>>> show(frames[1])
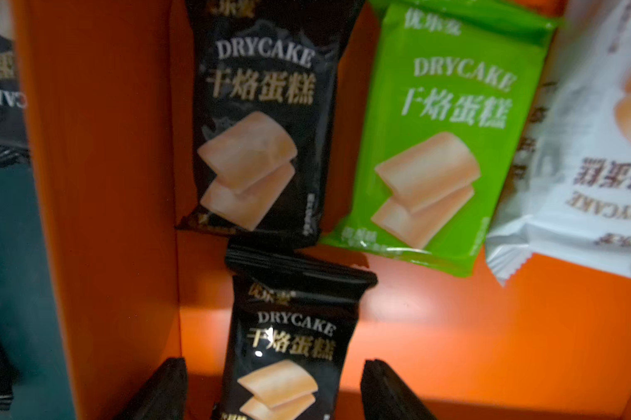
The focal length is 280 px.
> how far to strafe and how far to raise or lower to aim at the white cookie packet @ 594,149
86 mm to the right and 70 mm up.
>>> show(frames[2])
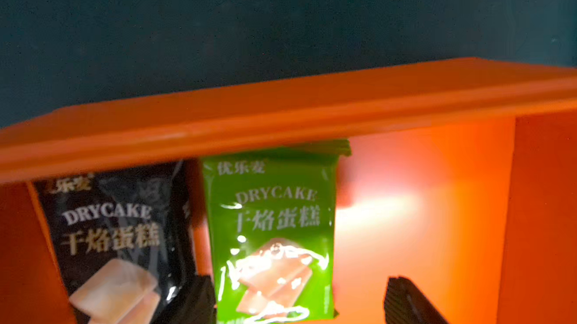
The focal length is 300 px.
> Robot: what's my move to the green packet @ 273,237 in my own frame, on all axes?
10 mm to the left, 12 mm up and 12 mm forward.
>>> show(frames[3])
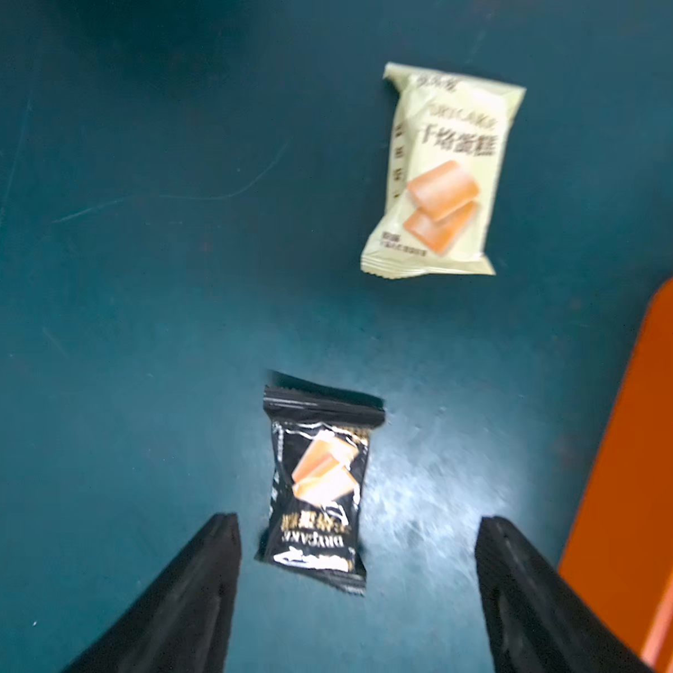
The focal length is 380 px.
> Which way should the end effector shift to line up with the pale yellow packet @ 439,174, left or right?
Right.
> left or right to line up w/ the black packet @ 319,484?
Left.
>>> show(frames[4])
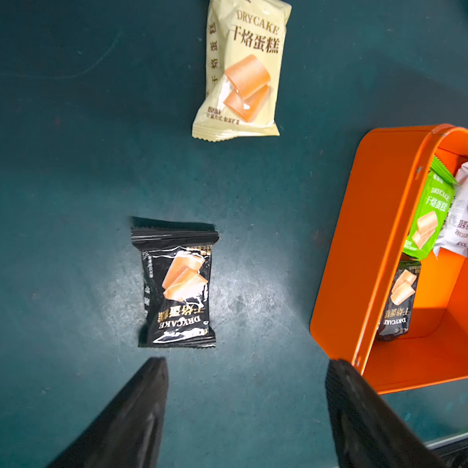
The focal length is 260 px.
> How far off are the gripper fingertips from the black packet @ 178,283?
82 mm.
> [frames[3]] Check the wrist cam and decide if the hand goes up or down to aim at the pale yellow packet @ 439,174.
Up.
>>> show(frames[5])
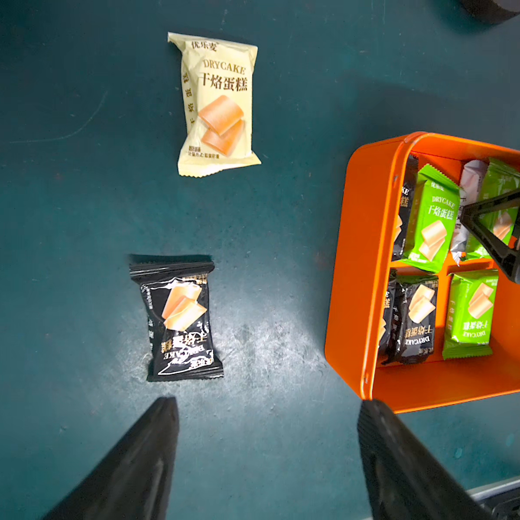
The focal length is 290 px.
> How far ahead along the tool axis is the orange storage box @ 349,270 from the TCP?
127 mm.
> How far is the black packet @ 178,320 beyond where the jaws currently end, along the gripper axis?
90 mm.
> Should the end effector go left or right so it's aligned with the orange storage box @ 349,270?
Right.
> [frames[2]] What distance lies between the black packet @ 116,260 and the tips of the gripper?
61 mm.
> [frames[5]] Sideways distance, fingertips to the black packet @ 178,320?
60 mm to the left.
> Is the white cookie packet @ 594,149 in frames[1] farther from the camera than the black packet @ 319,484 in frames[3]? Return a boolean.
False
